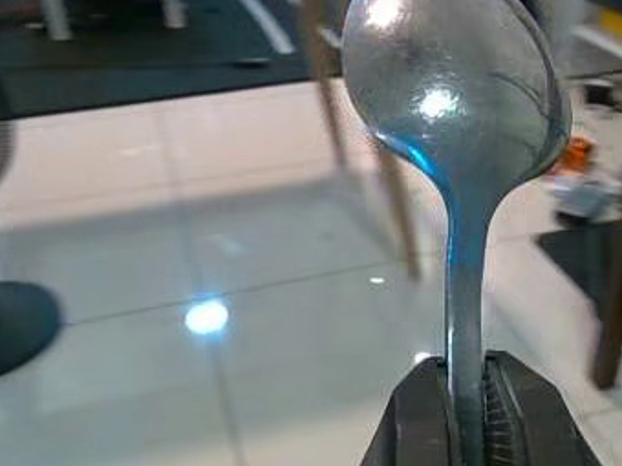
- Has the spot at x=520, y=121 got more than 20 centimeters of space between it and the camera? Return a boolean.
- False
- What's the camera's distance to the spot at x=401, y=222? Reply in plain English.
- That's 145.6 centimeters.
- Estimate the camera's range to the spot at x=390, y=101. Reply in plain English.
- I'd say 13.1 centimeters.
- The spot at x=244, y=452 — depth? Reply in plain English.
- The camera is 113.9 centimeters from the spot at x=244, y=452.
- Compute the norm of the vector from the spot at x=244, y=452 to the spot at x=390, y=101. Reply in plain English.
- ~107.7 centimeters
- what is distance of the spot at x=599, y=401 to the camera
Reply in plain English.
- Roughly 117.6 centimeters from the viewpoint.
